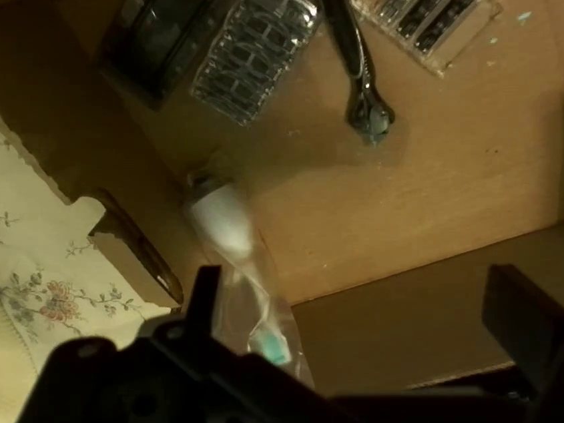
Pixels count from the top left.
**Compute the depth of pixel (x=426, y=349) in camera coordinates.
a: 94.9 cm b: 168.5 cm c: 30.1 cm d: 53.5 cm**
c

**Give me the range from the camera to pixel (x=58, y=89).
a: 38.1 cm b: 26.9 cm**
b

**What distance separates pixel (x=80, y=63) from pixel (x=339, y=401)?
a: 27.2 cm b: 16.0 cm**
a

